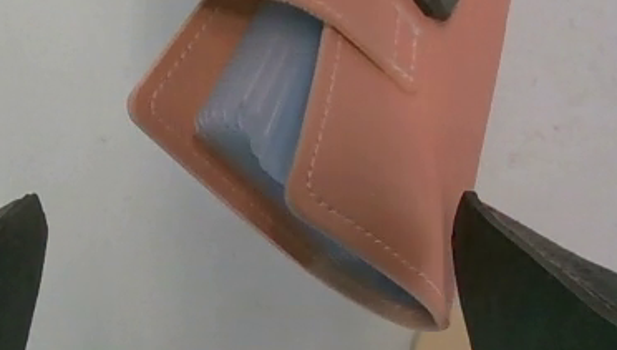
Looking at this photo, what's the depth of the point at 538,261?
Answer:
approx. 11.3 cm
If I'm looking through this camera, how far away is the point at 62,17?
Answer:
approx. 28.0 cm
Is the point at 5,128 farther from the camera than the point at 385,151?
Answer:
yes
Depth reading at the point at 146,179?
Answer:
approx. 30.3 cm
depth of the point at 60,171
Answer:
approx. 27.9 cm
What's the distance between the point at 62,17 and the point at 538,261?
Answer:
approx. 22.8 cm
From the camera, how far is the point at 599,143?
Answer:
approx. 51.9 cm
